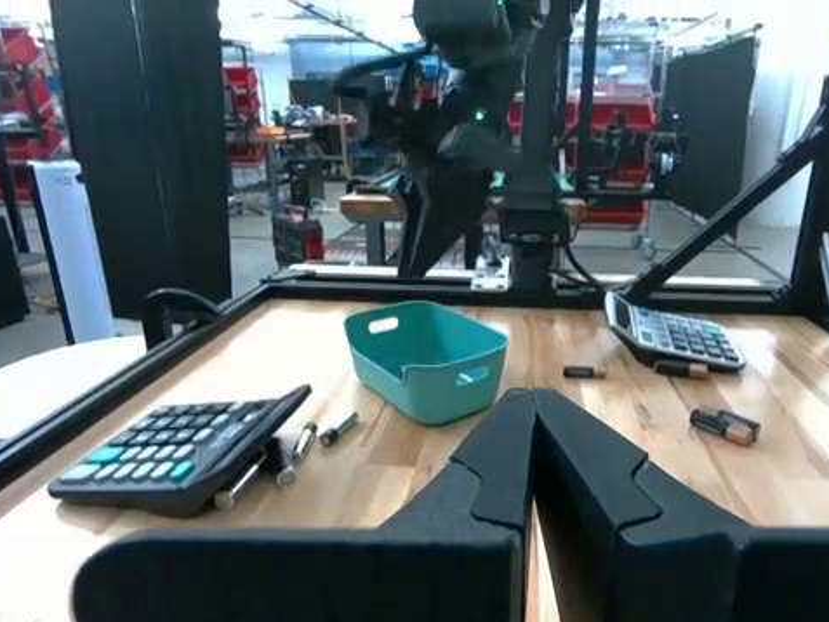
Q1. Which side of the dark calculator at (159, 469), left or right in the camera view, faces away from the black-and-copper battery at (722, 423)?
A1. left

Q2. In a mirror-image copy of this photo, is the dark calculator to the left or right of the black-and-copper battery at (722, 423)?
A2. right

